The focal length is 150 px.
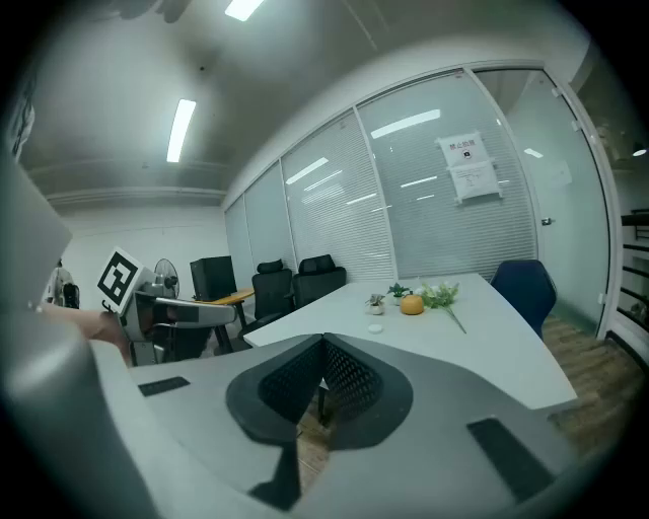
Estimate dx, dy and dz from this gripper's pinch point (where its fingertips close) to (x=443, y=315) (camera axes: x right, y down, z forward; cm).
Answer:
(45.4, 15.9, 35.4)

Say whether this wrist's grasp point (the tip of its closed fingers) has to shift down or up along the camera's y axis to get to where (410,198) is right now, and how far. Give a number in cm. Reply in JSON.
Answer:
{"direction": "up", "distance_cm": 50.4}

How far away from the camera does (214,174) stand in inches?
117.73

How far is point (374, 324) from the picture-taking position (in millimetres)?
529

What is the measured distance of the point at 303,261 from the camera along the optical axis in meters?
1.513

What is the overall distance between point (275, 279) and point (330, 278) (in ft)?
2.501

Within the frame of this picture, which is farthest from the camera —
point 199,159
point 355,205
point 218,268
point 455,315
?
point 199,159

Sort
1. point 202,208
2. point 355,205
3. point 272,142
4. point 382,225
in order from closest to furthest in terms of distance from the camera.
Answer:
1. point 382,225
2. point 355,205
3. point 272,142
4. point 202,208

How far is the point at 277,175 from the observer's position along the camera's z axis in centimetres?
191.4

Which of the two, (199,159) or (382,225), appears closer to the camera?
(382,225)

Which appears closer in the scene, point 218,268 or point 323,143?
point 323,143

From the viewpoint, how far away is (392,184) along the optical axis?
3.520ft

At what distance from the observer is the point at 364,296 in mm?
915

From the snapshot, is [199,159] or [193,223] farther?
[193,223]

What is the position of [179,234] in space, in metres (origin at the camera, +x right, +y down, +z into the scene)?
(-3.028, -0.505, 2.546)

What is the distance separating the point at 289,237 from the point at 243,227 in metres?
1.342

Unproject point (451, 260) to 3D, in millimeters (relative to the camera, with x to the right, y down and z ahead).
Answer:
(905, 11, 888)

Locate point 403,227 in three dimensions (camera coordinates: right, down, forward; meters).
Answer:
(0.615, -0.236, 1.081)

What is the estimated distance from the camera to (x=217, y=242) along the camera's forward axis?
3131mm

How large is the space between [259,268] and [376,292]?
1.514 metres

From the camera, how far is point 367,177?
1.183 meters

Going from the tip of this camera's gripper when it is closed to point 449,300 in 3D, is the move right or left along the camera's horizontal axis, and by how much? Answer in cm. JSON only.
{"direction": "right", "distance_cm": 53.9}

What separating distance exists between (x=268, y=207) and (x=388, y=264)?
1800 mm

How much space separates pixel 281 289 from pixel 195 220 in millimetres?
2873

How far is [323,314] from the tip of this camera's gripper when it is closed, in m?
0.680

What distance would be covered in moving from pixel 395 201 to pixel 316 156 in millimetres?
984

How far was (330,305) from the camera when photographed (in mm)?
868
